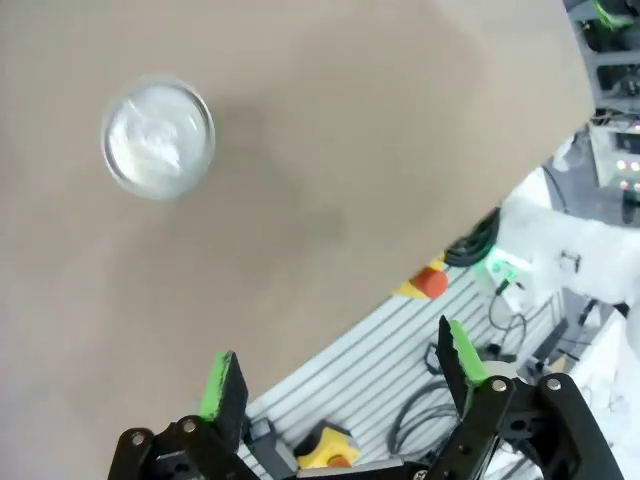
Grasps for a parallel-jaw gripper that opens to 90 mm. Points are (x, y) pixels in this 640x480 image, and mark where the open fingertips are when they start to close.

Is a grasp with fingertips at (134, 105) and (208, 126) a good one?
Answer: No

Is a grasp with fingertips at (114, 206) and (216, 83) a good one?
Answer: Yes

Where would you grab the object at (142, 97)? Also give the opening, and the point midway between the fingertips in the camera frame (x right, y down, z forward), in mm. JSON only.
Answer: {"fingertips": [[125, 200], [204, 86]], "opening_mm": 74, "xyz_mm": [-83, -55, 175]}

